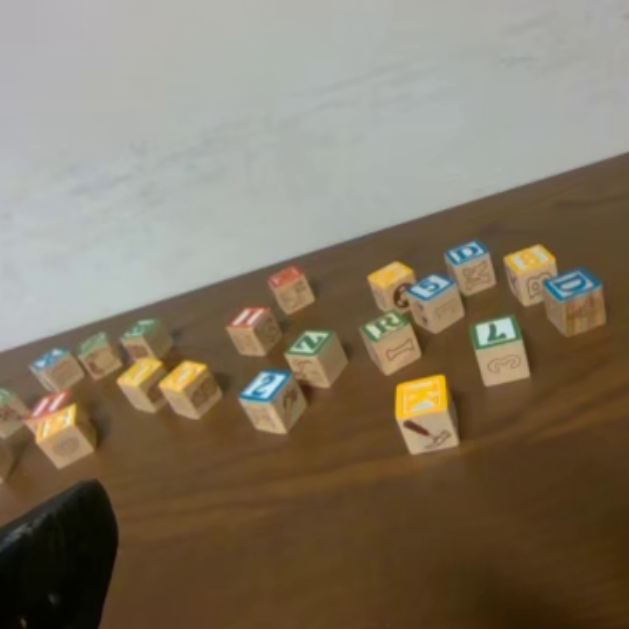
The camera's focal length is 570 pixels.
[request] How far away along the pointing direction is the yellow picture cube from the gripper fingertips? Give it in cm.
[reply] Approx. 19.6 cm.
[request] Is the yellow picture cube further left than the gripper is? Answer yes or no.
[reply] No.
